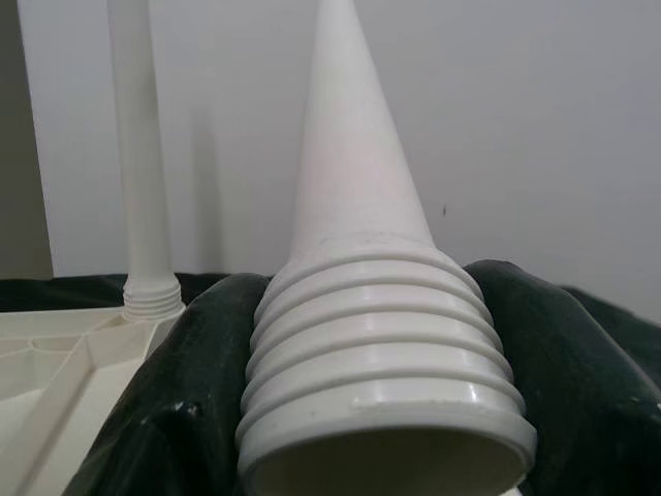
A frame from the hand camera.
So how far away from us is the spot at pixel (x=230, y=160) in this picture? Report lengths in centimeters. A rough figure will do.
55 cm

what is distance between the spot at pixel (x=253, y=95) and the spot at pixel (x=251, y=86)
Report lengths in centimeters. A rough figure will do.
1 cm

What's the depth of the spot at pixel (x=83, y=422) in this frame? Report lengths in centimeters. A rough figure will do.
26 cm

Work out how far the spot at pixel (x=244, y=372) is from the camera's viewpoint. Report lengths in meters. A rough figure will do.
0.07 m

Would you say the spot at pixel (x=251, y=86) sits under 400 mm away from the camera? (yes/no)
No

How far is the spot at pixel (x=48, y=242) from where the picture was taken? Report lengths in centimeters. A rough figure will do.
55 cm

